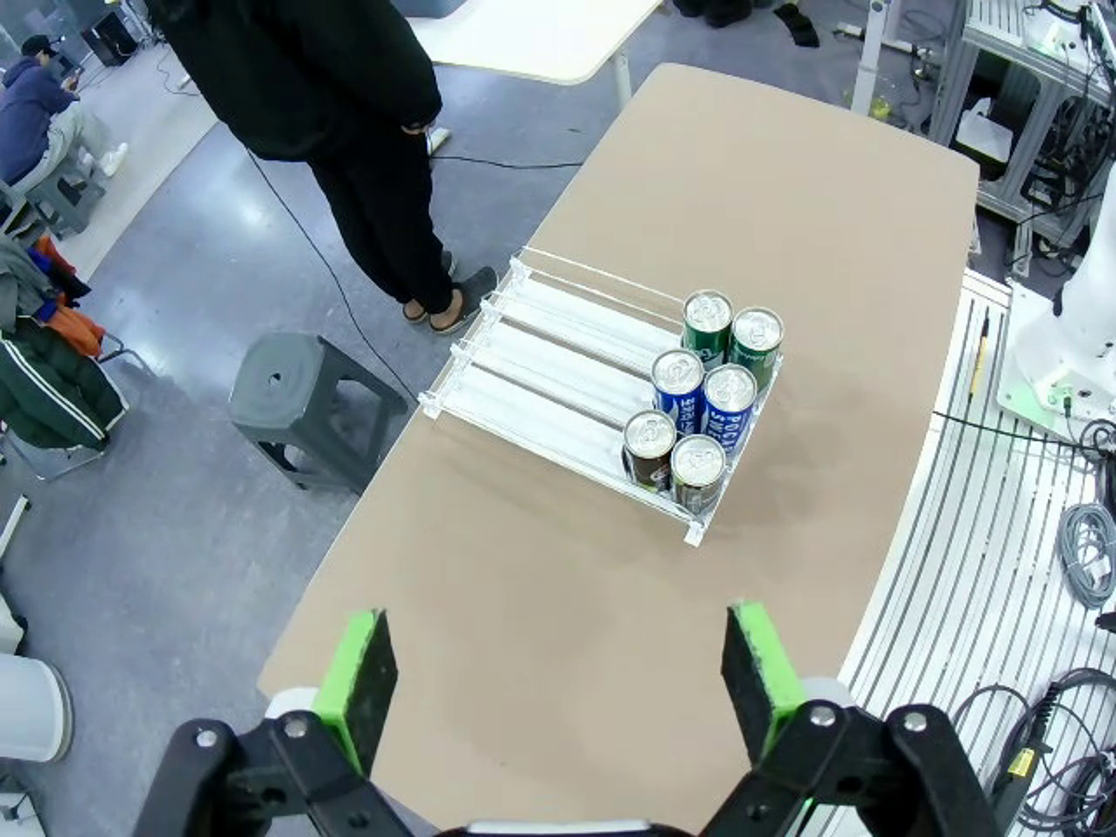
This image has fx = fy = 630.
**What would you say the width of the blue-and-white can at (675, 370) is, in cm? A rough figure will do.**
roughly 4 cm

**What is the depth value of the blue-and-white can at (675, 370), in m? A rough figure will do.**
The camera is 0.60 m from the blue-and-white can at (675, 370).

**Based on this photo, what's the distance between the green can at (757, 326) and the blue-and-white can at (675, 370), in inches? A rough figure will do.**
It's about 4 in.

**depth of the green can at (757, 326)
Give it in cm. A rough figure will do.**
The green can at (757, 326) sits about 61 cm away.

